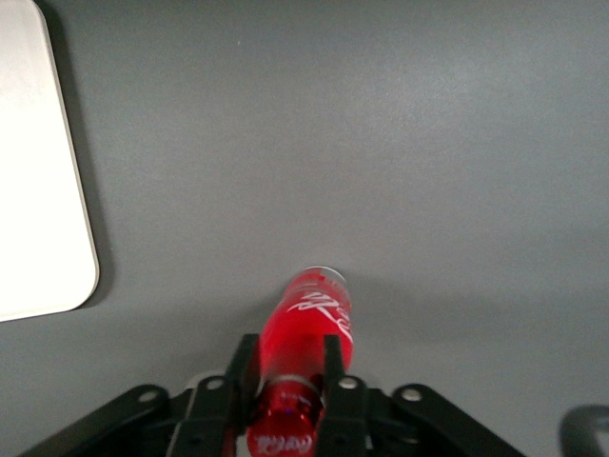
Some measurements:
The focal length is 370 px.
What's the depth of the point at 199,387 in this frame?
10.6 cm from the camera.
Distance from the point at 158,264 to the point at 504,241?
Straight line: 29.3 cm.
Find the distance between the point at 504,241 and the camera.
Somewhere near 30.6 cm.
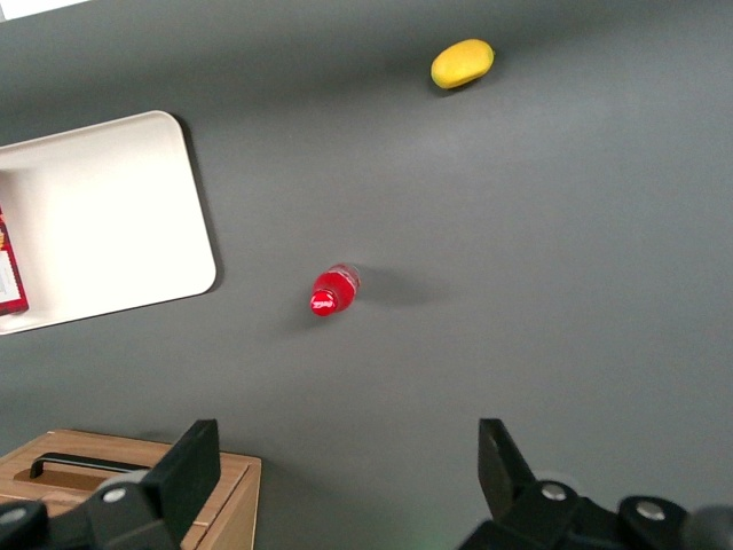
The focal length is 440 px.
What's the depth of the point at 392,40 in this frame?
60.6 cm from the camera.
Distance from the point at 84,30 to the point at 392,40?
Straight line: 43.4 cm.
Find the distance between the point at 529,433 and the camera.
Somewhere near 66.8 cm.
